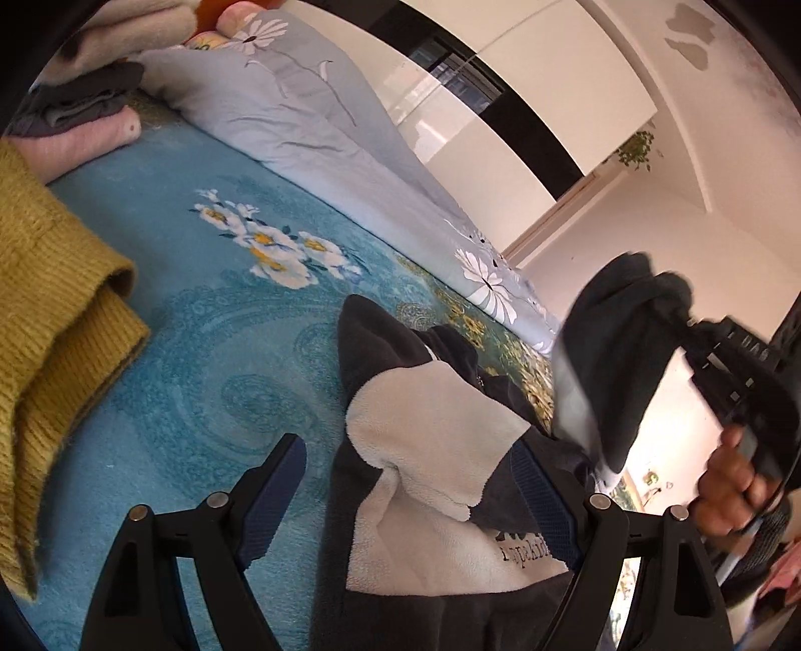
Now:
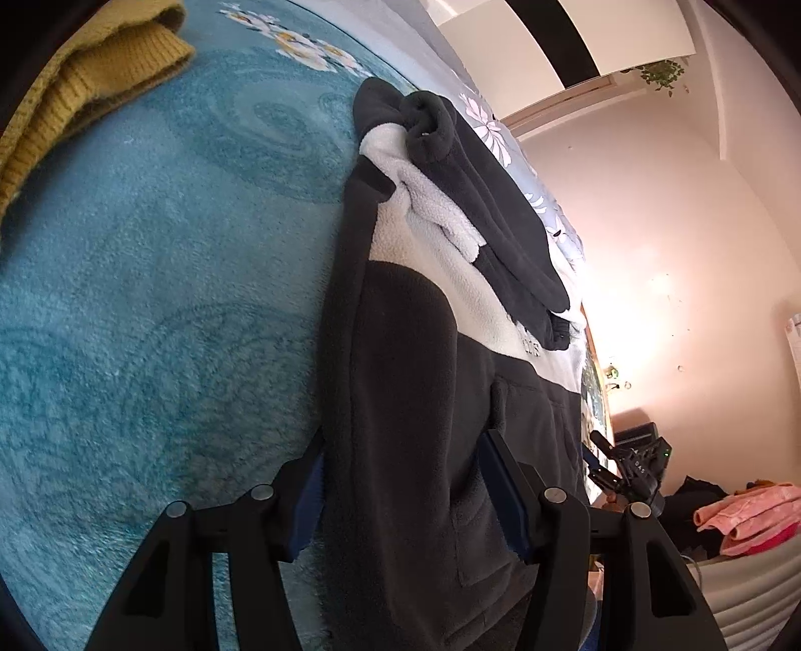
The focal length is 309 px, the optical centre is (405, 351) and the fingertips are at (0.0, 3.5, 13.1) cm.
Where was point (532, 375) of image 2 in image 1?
[535, 590]
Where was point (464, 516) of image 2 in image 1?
out of view
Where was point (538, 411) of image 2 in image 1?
[541, 625]
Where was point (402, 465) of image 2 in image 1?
out of view
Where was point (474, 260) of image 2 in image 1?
[465, 519]
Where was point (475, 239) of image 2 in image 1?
[466, 504]
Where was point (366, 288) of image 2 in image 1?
[344, 613]
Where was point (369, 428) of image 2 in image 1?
out of view
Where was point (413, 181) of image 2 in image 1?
[400, 465]
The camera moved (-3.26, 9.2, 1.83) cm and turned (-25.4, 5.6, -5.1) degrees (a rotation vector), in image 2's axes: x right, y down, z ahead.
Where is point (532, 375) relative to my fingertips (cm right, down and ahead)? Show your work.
Same point in image 1: (535, 590)
Lens distortion: too large to triangulate
Depth ~ 25.0 cm
Right of the camera ~ 11.0 cm
Down from the camera ~ 2.0 cm
From the fingertips = (right, down, depth) - fingertips = (11.0, 2.0, 25.0) - (0.0, 3.5, 13.1) = (11.0, -1.5, 11.9) cm
Between the fingers? no
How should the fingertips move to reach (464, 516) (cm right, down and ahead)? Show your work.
Same point in image 1: out of view, so can't triangulate
Depth ~ 14.1 cm
Right of the camera ~ 3.1 cm
Down from the camera ~ 8.5 cm
From the fingertips = (right, down, depth) - fingertips = (3.1, 8.5, 14.1) - (0.0, 3.5, 13.1) = (3.1, 5.0, 1.0) cm
Between the fingers? no
